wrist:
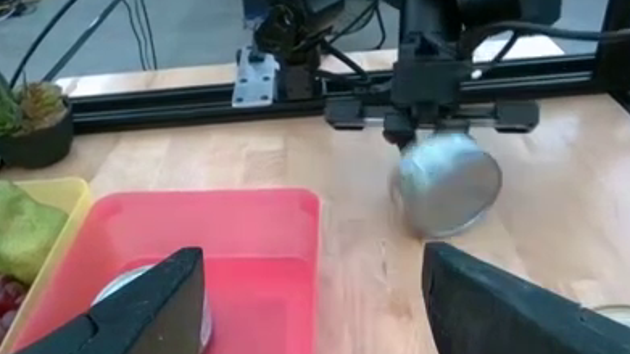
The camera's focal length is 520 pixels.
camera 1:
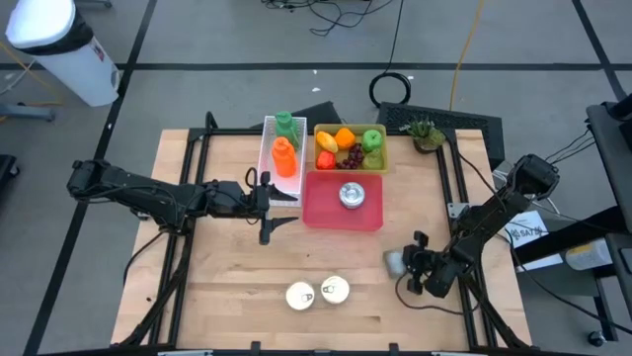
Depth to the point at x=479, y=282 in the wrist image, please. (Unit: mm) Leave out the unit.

87

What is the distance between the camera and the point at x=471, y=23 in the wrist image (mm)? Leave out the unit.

449

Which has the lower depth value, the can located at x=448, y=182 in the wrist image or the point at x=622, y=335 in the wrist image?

point at x=622, y=335 in the wrist image

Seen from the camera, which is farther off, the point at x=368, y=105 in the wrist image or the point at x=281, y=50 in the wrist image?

point at x=281, y=50 in the wrist image

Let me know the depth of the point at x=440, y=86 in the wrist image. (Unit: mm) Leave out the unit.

444

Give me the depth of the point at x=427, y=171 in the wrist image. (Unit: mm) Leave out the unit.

424

